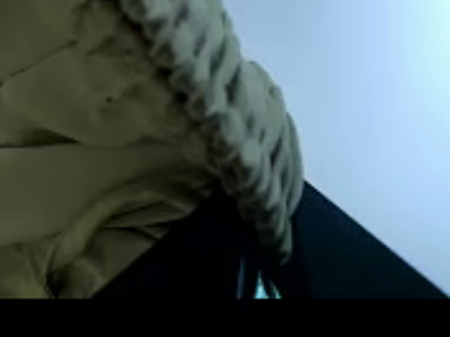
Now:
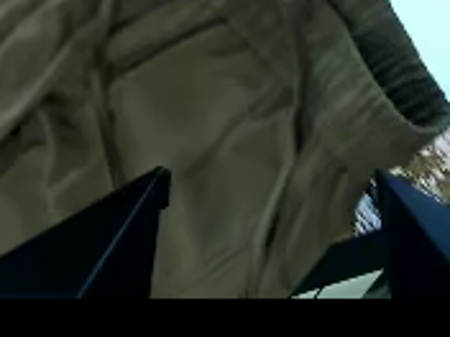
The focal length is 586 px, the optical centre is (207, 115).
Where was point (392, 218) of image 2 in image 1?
on the gripper
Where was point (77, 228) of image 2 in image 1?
on the gripper
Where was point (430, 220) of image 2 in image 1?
on the gripper
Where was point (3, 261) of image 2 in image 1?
on the gripper
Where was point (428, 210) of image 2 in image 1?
on the gripper
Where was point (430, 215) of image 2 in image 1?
on the gripper
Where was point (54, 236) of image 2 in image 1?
on the gripper
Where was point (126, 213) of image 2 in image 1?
on the gripper
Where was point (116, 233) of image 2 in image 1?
on the gripper
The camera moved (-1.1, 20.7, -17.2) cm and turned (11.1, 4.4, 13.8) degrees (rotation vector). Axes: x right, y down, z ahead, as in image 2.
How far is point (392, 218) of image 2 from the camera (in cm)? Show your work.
In image 1: it moves with the camera, so can't triangulate
Depth by eye ≈ 14.7 cm
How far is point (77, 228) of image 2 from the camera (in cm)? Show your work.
In image 1: it moves with the camera, so can't triangulate
Depth by eye ≈ 12.4 cm
